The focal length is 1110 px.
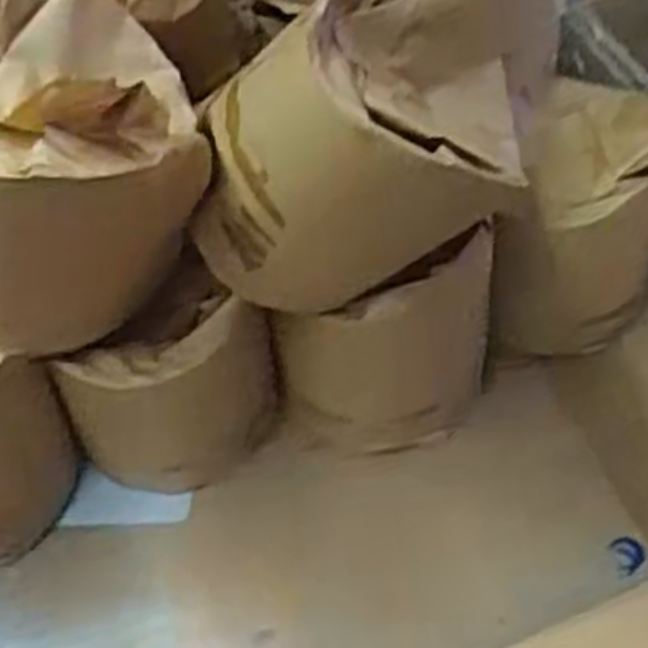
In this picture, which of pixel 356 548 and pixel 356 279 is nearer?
pixel 356 279

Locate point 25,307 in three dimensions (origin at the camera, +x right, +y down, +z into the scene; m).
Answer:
(-0.114, -0.006, 0.420)

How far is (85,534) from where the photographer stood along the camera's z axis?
518mm

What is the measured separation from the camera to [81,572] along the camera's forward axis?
509 mm

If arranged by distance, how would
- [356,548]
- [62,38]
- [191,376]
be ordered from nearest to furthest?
[62,38] < [191,376] < [356,548]

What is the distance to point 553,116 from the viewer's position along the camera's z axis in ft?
1.807

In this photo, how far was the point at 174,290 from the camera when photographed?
462 mm

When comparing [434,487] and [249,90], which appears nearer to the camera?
[249,90]

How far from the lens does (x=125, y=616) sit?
493 millimetres

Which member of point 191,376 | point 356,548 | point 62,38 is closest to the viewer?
point 62,38

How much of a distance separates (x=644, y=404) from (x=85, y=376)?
253 millimetres

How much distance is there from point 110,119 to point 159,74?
0.050m

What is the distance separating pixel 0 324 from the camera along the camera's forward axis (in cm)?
42.8

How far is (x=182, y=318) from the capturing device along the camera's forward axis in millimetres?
465

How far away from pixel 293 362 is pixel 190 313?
0.170 feet

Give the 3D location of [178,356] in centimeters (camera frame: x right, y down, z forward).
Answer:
(-6.1, 1.4, 46.5)

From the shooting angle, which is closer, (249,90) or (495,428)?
(249,90)

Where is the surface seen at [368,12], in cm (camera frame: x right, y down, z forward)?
(1.6, -11.6, 41.5)

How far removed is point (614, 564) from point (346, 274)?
17.9 centimetres

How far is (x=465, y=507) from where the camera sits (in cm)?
52.5

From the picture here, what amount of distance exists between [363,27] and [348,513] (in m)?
0.229

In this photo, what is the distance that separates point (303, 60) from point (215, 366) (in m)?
0.142

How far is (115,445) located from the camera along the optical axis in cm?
49.7
